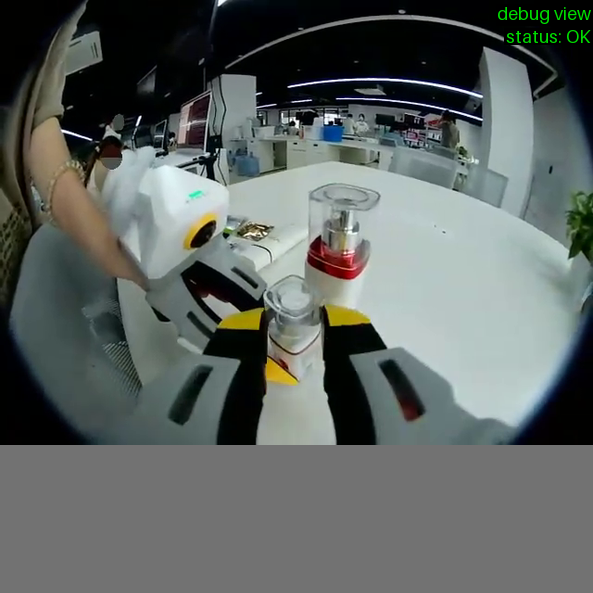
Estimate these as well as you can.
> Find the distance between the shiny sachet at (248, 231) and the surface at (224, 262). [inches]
Roughly 9.7 in.
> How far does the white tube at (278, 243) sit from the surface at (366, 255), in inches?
The distance is about 8.3 in.
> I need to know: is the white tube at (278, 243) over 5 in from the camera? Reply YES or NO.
YES.
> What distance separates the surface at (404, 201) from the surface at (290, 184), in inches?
Around 16.0 in, point to point.
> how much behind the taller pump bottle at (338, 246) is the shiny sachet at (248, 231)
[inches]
11.2 in more distance.
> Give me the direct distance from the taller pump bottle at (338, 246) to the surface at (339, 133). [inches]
approx 118.9 in
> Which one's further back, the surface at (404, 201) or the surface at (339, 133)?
The surface at (339, 133) is further away.
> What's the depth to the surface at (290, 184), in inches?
Around 27.8 in.
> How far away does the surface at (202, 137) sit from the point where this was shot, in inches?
Around 23.1 in.
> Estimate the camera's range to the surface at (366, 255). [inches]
The camera is 4.7 in from the surface at (366, 255).
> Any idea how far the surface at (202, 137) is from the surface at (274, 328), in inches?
Close to 26.8 in.
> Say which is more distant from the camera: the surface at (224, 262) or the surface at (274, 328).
The surface at (224, 262), by depth.
